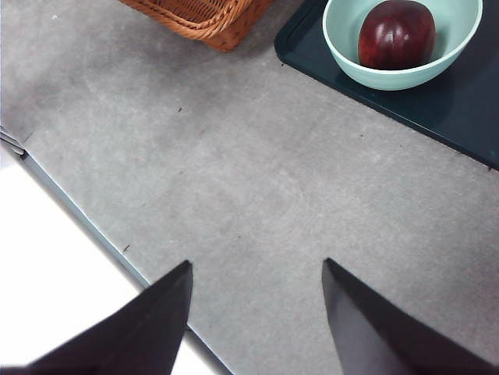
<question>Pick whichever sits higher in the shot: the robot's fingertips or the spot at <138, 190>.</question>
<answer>The spot at <138, 190></answer>
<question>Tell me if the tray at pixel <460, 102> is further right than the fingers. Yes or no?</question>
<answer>Yes</answer>
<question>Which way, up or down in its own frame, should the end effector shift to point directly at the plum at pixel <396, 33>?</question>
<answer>up</answer>
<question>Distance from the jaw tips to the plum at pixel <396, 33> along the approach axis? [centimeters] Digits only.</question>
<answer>19.7</answer>
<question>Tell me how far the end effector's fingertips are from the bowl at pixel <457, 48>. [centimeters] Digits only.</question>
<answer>23.7</answer>
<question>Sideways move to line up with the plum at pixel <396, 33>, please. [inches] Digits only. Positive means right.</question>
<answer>+4.3</answer>
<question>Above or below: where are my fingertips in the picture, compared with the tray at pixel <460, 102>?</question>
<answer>Below</answer>
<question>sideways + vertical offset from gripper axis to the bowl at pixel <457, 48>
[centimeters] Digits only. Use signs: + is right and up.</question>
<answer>[+14.6, +7.3]</answer>
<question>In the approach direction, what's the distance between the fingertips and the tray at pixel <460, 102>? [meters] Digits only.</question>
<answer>0.202</answer>
